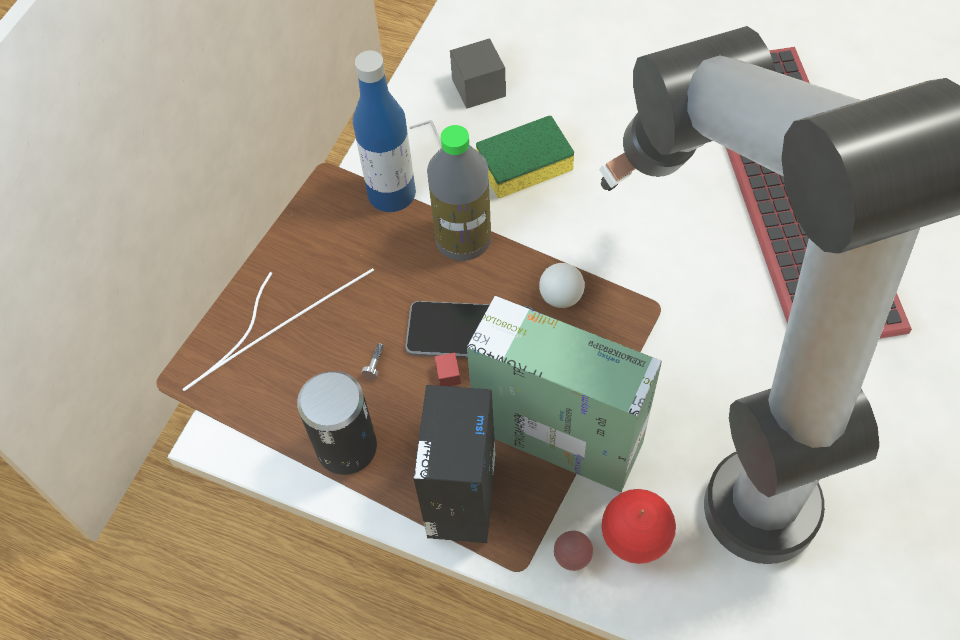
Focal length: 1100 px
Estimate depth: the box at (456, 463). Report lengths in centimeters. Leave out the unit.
100.2
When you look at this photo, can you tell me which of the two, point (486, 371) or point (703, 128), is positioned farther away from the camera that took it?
point (486, 371)
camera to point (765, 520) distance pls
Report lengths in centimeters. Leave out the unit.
108.0
